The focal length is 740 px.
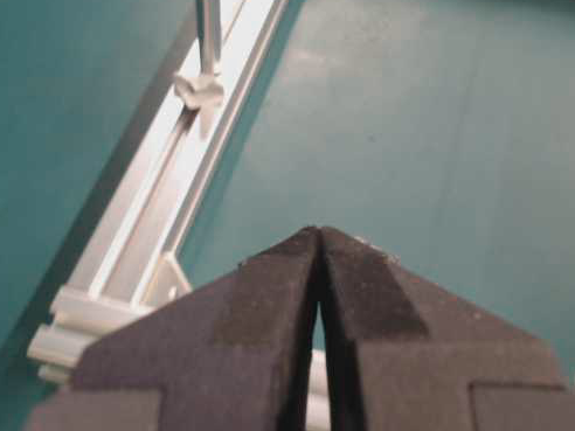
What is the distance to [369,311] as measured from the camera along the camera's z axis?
3.68 inches

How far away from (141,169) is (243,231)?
5.7cm

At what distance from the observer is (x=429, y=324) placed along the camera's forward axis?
0.289 feet

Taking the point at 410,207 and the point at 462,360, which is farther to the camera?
the point at 410,207

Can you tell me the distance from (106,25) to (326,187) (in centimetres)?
17.8

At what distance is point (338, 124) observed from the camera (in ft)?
1.34

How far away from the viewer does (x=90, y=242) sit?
0.33m

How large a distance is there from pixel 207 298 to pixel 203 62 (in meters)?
0.30

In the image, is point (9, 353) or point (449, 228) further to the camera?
point (449, 228)

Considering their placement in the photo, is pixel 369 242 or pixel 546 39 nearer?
pixel 369 242

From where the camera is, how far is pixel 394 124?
411 millimetres

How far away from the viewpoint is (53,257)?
350mm

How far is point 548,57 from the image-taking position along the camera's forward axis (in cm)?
45.0

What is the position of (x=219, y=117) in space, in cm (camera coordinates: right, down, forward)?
(-3.4, -4.9, 37.3)

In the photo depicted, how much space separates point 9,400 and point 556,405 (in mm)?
281

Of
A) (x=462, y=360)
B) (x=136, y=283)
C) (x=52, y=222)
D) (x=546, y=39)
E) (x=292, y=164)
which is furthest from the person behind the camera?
(x=546, y=39)

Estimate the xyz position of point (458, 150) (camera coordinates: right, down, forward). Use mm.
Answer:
(92, -35, 401)

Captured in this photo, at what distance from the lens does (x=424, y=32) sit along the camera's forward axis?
18.08 inches

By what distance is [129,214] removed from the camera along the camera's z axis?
1.112 ft

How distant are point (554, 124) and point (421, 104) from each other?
0.07m

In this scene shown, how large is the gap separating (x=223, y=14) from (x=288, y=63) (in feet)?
0.15

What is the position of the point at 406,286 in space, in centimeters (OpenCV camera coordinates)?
(1.7, 1.0, 10.5)

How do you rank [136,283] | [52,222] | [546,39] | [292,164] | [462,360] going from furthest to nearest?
1. [546,39]
2. [292,164]
3. [52,222]
4. [136,283]
5. [462,360]
